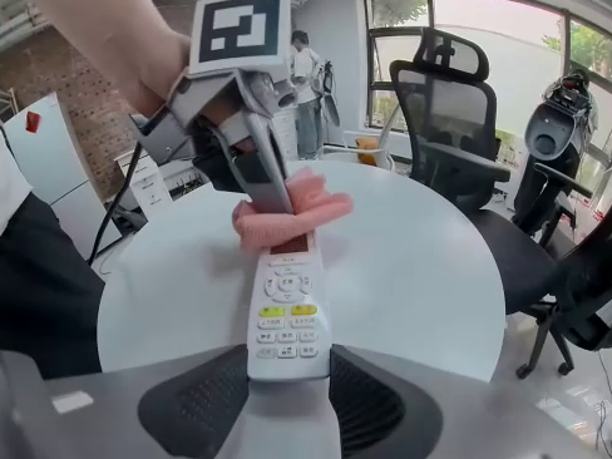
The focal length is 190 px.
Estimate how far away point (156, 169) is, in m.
1.50
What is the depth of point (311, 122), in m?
2.23
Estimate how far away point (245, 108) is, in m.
0.12
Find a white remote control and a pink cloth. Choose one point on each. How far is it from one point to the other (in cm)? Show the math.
White remote control: at (289, 337), depth ≈ 10.8 cm
Pink cloth: at (314, 203), depth ≈ 16.9 cm
Offset across the image ≈ 9.9 cm
Depth offset = 16.9 − 10.8 = 6.1 cm
Distance = √(offset across the image² + depth offset²) = √(9.9² + 6.1²) = 11.6 cm
